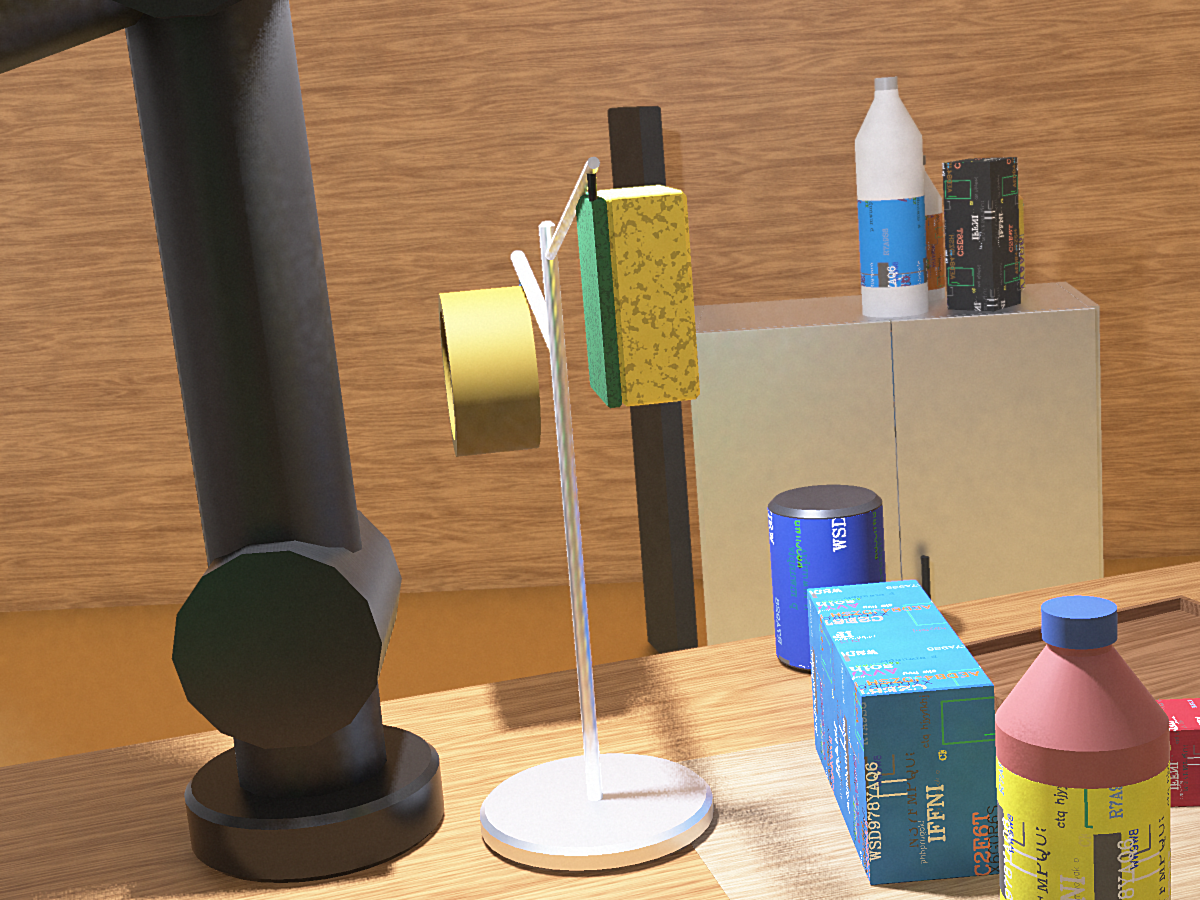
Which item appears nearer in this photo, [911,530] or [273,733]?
[273,733]

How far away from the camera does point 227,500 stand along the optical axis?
33.35 inches

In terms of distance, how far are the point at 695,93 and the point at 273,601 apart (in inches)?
109.00

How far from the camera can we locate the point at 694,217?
138.50 inches

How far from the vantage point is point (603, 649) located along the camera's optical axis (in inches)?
129.25

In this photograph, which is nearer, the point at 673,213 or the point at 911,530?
the point at 673,213

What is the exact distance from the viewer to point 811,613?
0.941 metres

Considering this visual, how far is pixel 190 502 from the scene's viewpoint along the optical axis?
3762mm

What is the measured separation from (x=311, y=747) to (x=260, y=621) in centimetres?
7.8

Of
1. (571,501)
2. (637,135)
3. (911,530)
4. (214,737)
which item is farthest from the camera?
(637,135)

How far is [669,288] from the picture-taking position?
2.248ft

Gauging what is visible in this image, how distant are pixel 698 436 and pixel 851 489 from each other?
118.0cm

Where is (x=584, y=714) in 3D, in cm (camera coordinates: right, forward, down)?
(-0.8, 88.5, 13.8)

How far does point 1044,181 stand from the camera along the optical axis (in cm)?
343.5

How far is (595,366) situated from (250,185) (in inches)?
8.35

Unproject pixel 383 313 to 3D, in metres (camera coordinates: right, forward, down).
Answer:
(-0.464, 3.625, -0.292)

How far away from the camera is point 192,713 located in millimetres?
3114
